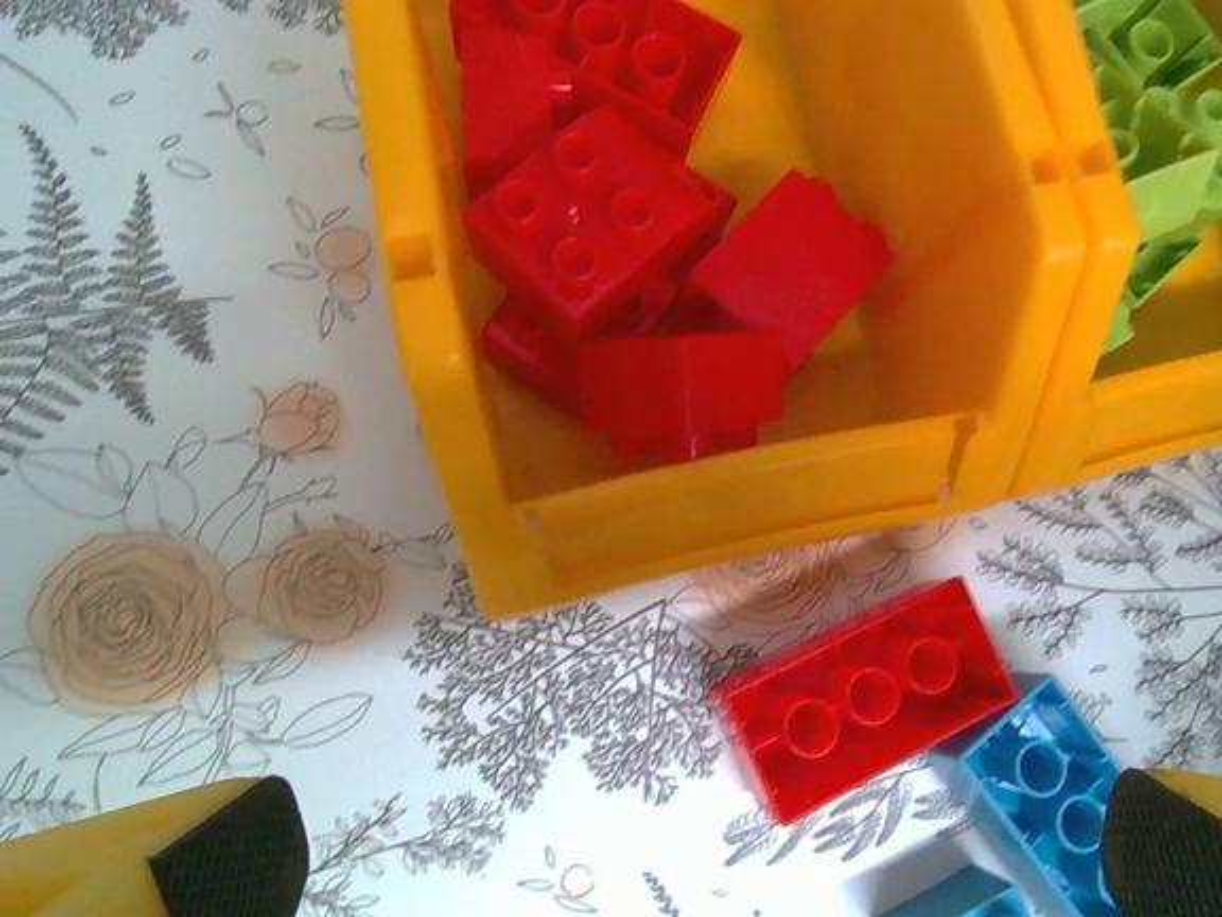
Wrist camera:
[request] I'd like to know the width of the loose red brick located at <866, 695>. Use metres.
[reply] about 0.033 metres
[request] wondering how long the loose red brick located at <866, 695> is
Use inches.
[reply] about 2.5 inches
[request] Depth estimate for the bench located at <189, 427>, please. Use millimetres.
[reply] about 191 millimetres
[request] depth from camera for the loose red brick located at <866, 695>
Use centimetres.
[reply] about 18.8 centimetres
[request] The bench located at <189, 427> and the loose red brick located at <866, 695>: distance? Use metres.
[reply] about 0.168 metres
